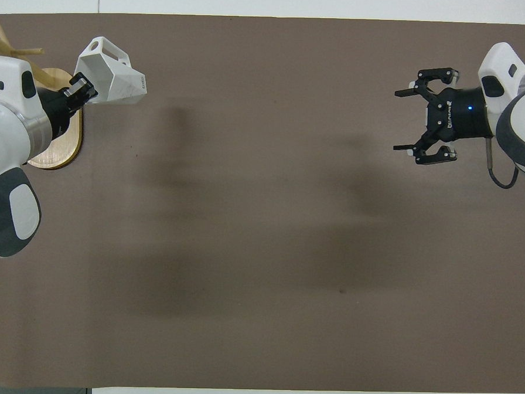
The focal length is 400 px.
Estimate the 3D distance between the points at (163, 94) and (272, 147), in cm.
26.7
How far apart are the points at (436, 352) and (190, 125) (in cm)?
70.8
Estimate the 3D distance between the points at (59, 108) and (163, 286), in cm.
41.9
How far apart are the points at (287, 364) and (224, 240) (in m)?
0.287
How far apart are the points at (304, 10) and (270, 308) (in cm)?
65.8
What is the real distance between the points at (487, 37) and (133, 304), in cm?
96.3
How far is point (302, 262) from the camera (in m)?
0.842
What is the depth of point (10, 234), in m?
0.467
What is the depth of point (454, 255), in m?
0.843
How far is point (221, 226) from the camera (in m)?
0.849
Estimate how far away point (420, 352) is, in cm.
83.1
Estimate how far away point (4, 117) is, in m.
0.474
